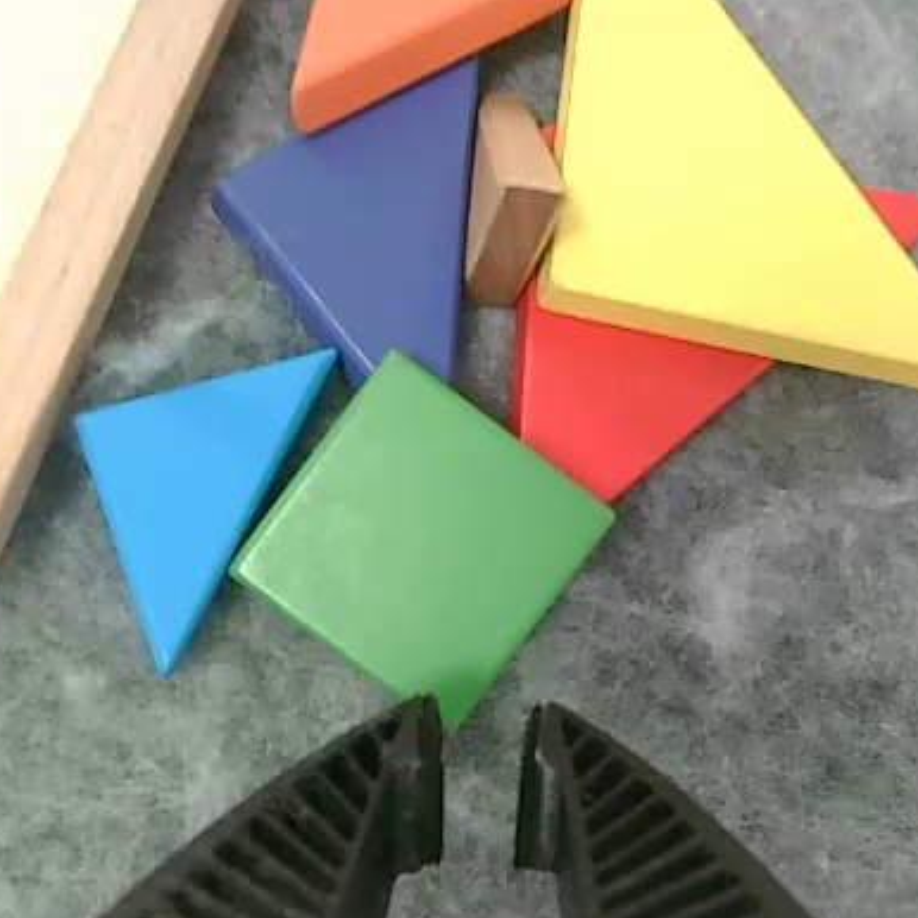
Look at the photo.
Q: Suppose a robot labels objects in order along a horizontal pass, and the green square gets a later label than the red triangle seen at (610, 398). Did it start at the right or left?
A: right
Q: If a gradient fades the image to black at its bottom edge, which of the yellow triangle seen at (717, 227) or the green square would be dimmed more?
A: the green square
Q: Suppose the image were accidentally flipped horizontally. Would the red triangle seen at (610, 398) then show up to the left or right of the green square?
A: left
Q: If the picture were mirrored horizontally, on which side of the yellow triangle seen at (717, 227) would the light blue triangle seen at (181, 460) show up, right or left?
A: right
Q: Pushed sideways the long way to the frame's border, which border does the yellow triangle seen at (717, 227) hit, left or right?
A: left
